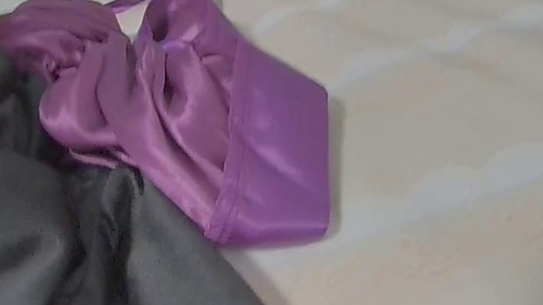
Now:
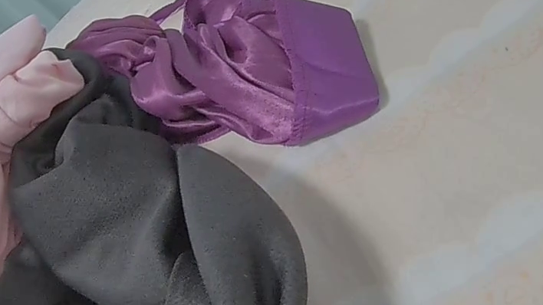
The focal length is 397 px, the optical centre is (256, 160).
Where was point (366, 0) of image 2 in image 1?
[352, 78]
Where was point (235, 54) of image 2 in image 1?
[173, 101]
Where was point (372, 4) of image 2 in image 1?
[358, 86]
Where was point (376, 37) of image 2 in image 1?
[349, 133]
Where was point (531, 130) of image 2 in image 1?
out of view
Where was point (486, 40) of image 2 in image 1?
[484, 195]
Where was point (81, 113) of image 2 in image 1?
out of view
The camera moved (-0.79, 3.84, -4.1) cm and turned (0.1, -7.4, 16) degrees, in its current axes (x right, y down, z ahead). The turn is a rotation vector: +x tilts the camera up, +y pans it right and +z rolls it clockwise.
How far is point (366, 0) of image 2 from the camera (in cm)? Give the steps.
In image 1: (352, 78)
Lens distortion: too large to triangulate
Depth ≈ 21.0 cm
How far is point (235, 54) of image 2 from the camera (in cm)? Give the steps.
In image 1: (173, 101)
Lens distortion: small
Without the rotation = (173, 101) rotated by (-0.1, 7.4, -16) degrees = (212, 121)
Parallax in y = 121 − 54 = 67 px
Pixels from centre = 121 − 160 = -39 px
Depth = (focal length × move down − pixels from centre × move ahead) / parallax = (397 × 3.84 − (-39) × (-4.1)) / 67 = (1524.48 − 159.9) / 67 = 1364.58 / 67 = 20.4 cm
